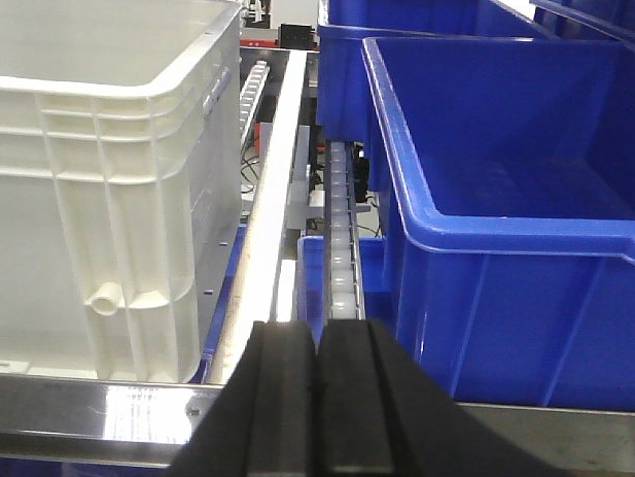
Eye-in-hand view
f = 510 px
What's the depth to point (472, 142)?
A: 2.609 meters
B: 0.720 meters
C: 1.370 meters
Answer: B: 0.720 meters
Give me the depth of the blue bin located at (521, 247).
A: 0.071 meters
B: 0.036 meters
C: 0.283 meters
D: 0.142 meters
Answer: C: 0.283 meters
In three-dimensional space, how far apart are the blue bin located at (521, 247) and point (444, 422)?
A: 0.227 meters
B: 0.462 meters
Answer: A: 0.227 meters
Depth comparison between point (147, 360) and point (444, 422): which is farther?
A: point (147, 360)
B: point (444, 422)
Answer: A: point (147, 360)
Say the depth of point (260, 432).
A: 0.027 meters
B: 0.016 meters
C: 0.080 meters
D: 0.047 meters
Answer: C: 0.080 meters
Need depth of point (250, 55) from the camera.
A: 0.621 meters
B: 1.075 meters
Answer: B: 1.075 meters
